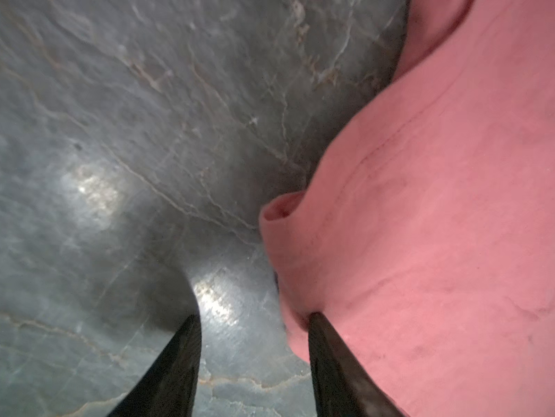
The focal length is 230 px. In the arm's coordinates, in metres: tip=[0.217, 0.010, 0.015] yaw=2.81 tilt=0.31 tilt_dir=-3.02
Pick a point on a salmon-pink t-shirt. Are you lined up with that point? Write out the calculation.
Salmon-pink t-shirt: at (430, 240)
Where the gripper would land: (249, 317)
Gap right in the picture ≈ 0.080 m
Gap up in the picture ≈ 0.030 m
Picture right, in the arm's axes = (cos(yaw), sin(yaw)) = (cos(2.81), sin(2.81)) = (-0.946, 0.326)
Picture up, in the arm's axes = (-sin(yaw), cos(yaw)) = (-0.326, -0.946)
Move = gap right × picture right + gap up × picture up = 0.080 × (-0.946, 0.326) + 0.030 × (-0.326, -0.946) = (-0.085, -0.002) m
Target = tip + move = (0.217, 0.010) + (-0.085, -0.002) = (0.132, 0.008) m
Length of the move = √((-0.085)² + (-0.002)²) = 0.085 m
Lined up (within 0.02 m)? 0.085 ≥ 0.02, so no
